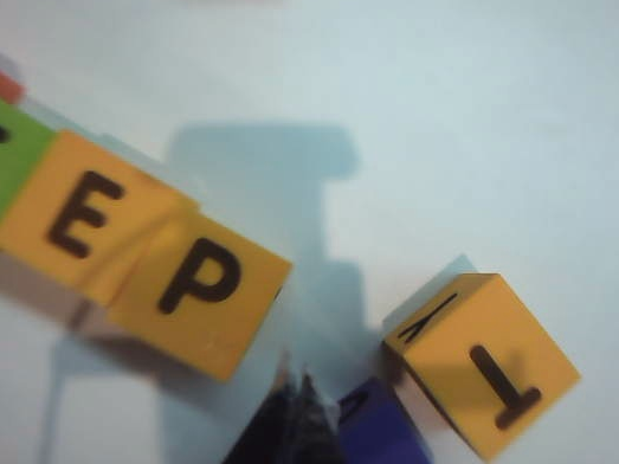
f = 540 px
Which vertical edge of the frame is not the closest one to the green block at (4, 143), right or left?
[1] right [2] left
1
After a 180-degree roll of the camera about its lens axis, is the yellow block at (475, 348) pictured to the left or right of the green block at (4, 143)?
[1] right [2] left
2
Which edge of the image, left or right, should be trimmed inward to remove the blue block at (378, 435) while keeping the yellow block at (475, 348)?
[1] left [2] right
1
